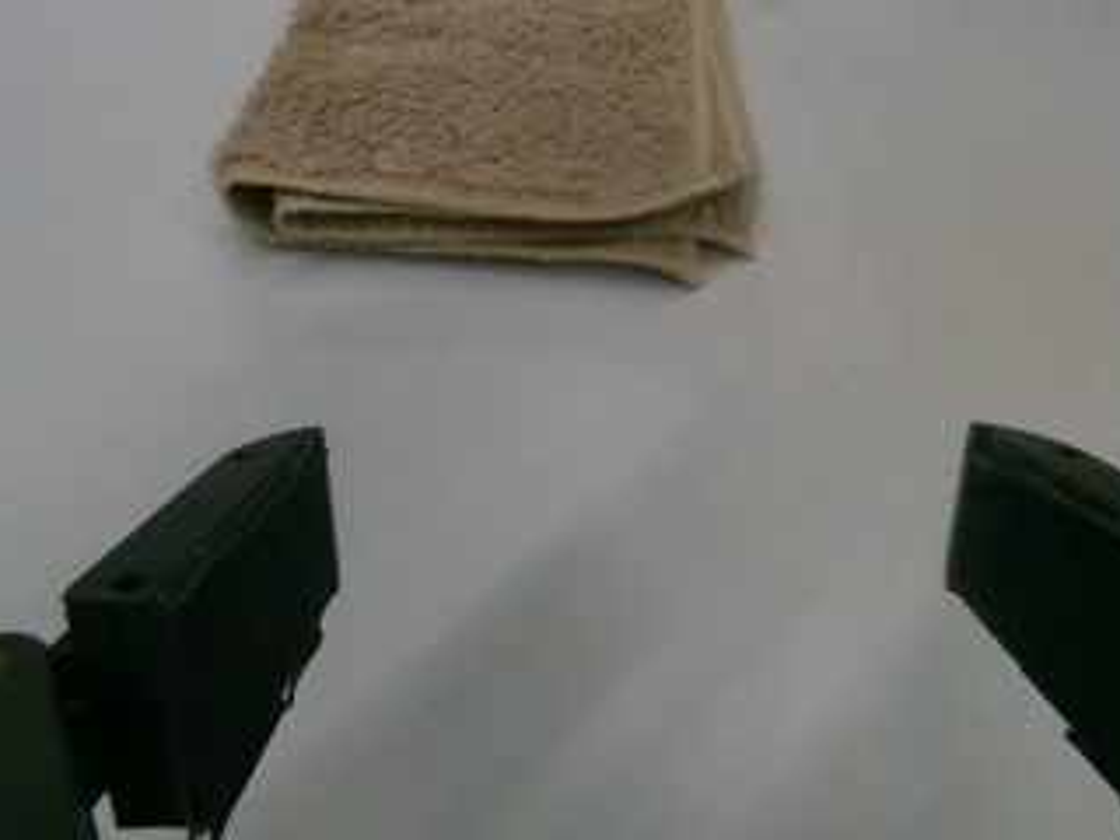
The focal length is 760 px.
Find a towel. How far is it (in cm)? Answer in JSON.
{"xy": [498, 131], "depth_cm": 19.3}
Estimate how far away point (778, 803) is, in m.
0.133
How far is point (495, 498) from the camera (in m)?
0.162
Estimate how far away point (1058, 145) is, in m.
0.229
